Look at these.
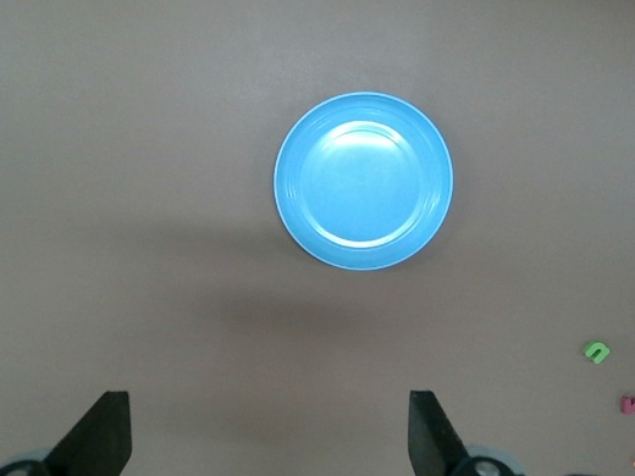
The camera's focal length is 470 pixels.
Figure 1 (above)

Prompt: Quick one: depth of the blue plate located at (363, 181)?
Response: roughly 543 millimeters

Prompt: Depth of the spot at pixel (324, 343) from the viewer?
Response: roughly 585 millimeters

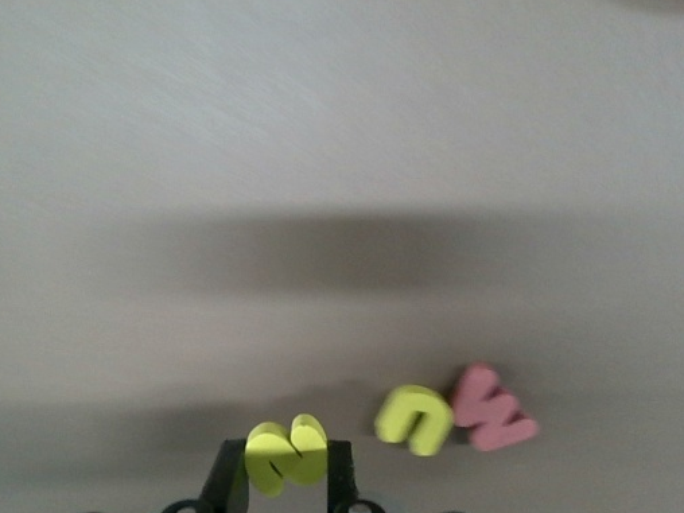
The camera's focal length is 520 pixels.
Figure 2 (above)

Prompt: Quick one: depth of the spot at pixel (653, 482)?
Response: roughly 222 millimeters

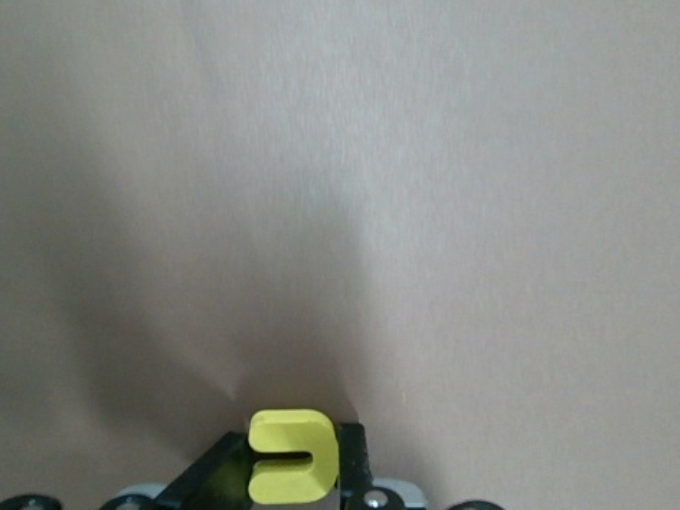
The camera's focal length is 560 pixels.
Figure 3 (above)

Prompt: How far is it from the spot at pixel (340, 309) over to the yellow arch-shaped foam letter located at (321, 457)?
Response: roughly 39 millimeters

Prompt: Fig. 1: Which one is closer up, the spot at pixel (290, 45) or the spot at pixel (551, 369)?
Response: the spot at pixel (290, 45)

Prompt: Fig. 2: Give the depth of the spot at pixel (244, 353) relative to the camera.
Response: roughly 201 millimeters

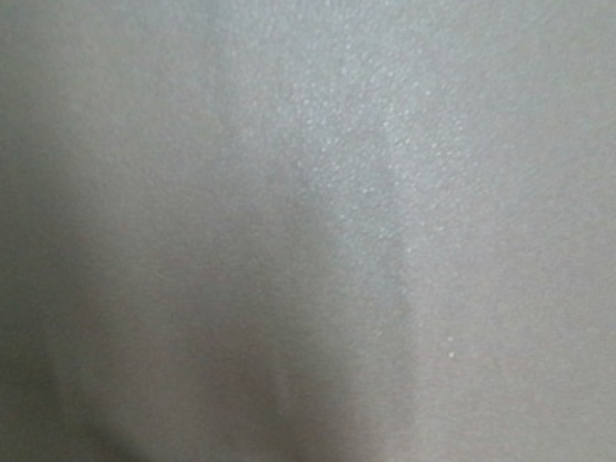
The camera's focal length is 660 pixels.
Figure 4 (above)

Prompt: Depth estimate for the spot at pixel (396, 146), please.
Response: roughly 148 millimeters

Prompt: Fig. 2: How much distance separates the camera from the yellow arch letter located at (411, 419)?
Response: roughly 206 millimeters

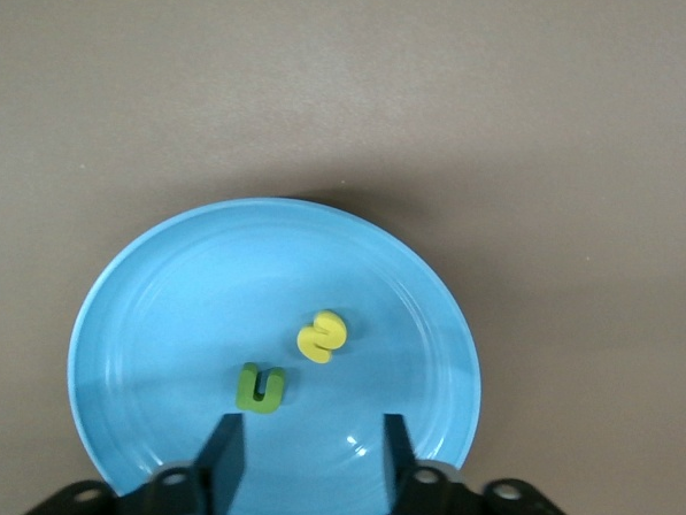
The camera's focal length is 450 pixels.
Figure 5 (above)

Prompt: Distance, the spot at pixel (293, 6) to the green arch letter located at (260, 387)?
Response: roughly 181 millimeters

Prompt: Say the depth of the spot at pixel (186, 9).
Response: roughly 194 millimeters

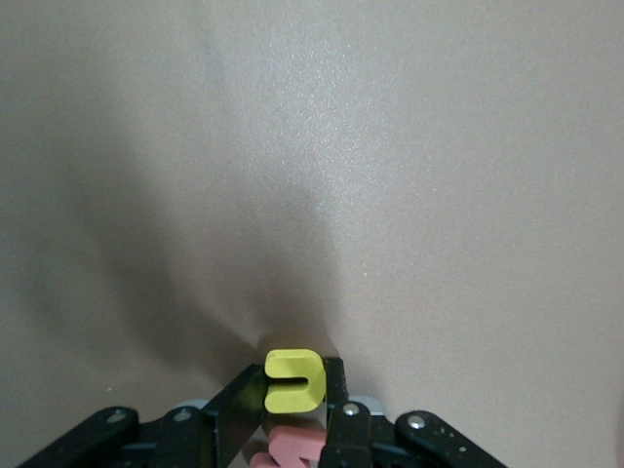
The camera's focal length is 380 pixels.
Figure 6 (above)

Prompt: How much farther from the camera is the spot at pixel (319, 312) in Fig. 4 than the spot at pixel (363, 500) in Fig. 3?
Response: 29 millimeters

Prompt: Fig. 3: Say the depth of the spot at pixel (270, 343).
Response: roughly 155 millimeters

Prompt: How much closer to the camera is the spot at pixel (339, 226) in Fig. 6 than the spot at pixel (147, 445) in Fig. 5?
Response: 79 millimeters

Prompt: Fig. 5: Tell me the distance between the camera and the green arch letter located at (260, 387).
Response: roughly 229 millimeters

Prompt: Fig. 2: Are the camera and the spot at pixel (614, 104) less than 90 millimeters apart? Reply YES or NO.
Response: NO

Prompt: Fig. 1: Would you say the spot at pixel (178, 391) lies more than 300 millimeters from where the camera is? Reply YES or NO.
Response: YES

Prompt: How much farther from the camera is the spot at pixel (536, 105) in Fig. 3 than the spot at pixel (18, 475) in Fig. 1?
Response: 56 millimeters

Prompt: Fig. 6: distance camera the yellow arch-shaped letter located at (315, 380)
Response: roughly 143 millimeters

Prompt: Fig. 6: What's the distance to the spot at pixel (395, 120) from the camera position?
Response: roughly 150 millimeters

